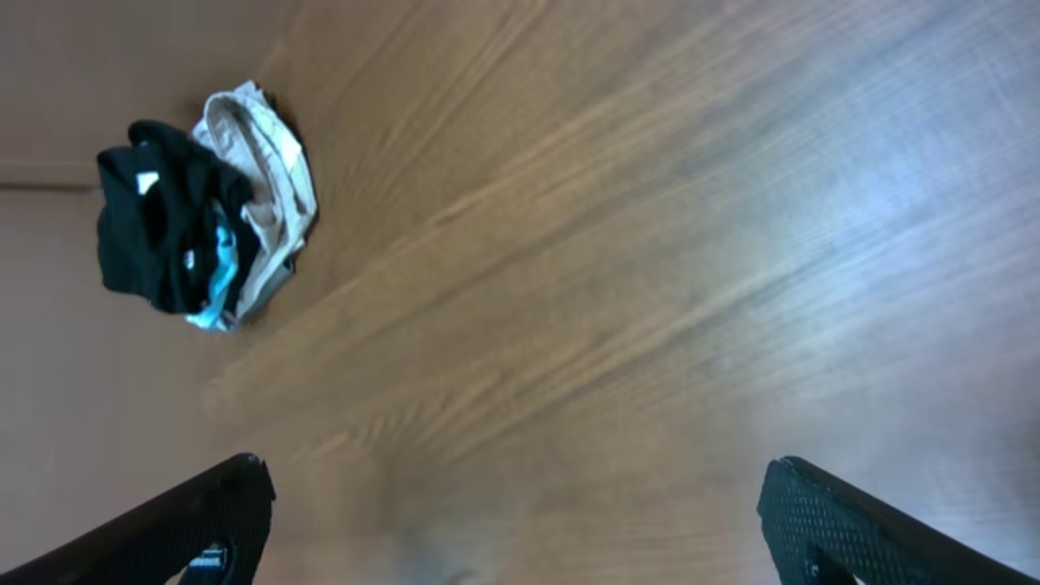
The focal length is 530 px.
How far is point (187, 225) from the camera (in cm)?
60.4
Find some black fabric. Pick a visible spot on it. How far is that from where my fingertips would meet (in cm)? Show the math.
Where the fingertips would meet: at (514, 483), depth ≈ 9.5 cm
Black fabric: at (156, 226), depth ≈ 61.7 cm
Forward = object depth - fingertip depth = 61.7 - 9.5 = 52.2 cm
Right of the fingertips ≈ -42.3 cm
Down from the fingertips ≈ -11.0 cm
Total distance = sqrt(forward^2 + right^2 + down^2) = sqrt(52.2^2 + (-42.3)^2 + (-11.0)^2) = 68.1 cm
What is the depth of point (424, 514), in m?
0.530
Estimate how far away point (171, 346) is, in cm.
92.7
